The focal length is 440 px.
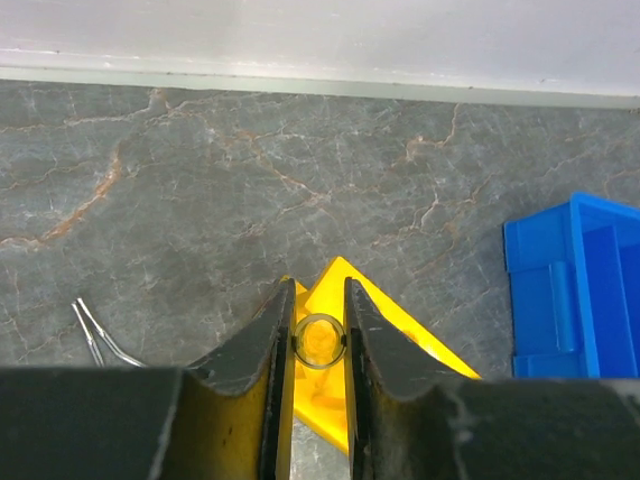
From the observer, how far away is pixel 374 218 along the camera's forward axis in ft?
1.28

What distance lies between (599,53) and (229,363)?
1.923 ft

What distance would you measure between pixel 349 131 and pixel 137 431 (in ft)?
1.27

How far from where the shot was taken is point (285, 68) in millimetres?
388

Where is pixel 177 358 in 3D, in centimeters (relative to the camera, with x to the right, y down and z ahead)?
(-9.5, 7.9, 29.6)

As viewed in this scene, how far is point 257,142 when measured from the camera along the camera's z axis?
36.1cm

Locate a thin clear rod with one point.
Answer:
(321, 342)

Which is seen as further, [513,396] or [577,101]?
[577,101]

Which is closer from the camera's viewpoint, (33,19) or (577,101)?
(33,19)

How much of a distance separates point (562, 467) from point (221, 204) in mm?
321

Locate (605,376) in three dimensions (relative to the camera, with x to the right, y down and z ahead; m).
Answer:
(0.272, 0.129, 0.410)

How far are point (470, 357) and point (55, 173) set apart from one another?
1.182 ft

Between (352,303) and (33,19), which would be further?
(33,19)

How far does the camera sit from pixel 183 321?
30.3 centimetres

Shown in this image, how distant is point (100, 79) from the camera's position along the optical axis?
32.1cm

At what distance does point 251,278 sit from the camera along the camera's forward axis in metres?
0.33

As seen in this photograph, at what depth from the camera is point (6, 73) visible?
0.973ft

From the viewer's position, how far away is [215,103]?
354mm
